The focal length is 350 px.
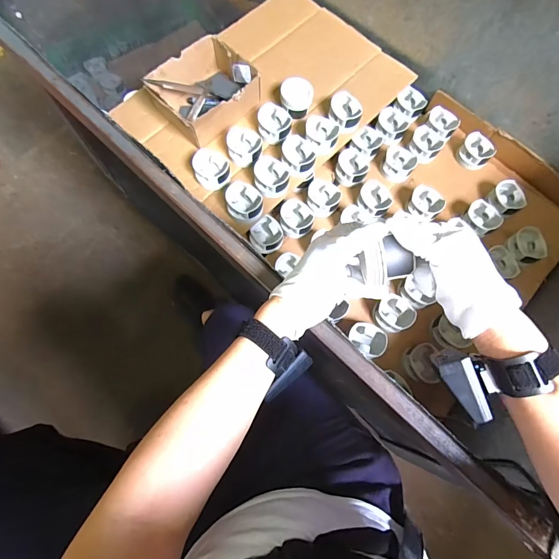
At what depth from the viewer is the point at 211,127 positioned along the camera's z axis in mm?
776

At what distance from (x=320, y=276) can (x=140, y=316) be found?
84.2 centimetres

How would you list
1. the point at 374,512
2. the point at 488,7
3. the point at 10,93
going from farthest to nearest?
the point at 10,93 → the point at 488,7 → the point at 374,512

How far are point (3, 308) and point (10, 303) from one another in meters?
0.023

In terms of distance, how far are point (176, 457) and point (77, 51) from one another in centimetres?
84.2

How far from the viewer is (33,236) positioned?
3.675 feet

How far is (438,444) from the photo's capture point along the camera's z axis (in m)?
0.369

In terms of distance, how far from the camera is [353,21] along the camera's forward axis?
36.97 inches

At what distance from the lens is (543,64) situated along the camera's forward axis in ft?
2.314

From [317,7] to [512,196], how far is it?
711 millimetres

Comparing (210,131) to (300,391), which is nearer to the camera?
(300,391)

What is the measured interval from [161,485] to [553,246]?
934 mm

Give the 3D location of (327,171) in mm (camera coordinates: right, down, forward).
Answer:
(117, -262, 852)

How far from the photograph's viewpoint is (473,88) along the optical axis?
32.95 inches

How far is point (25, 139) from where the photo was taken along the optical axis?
4.096 ft

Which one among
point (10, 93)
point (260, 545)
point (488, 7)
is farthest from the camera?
point (10, 93)

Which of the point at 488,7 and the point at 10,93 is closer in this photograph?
the point at 488,7

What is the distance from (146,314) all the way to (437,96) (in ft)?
3.313

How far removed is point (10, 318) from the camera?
104.1 cm

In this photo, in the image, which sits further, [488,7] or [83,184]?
[83,184]

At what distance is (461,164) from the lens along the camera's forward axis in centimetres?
87.6

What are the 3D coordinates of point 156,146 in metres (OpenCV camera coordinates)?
(-0.282, -0.307, 0.804)

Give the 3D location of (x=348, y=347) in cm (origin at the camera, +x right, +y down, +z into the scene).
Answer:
(7.9, 7.8, 39.8)
